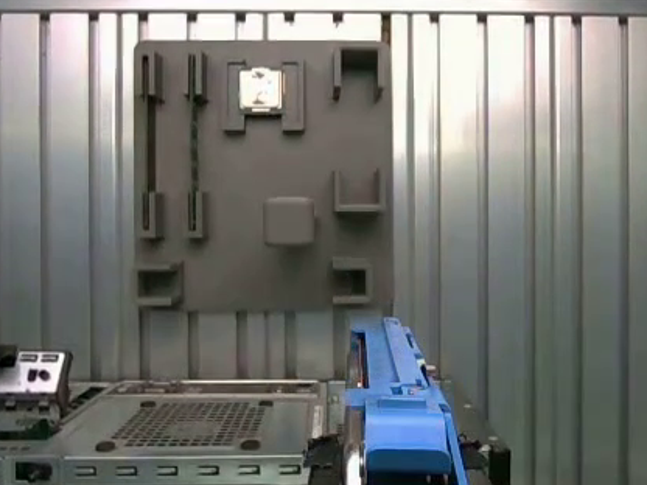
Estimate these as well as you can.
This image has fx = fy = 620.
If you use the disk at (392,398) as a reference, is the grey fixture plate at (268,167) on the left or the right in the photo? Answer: Left
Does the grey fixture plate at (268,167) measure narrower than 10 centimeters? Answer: No
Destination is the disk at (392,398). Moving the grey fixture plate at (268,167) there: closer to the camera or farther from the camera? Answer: Closer
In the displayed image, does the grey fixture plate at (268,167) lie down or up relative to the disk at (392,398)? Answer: Up
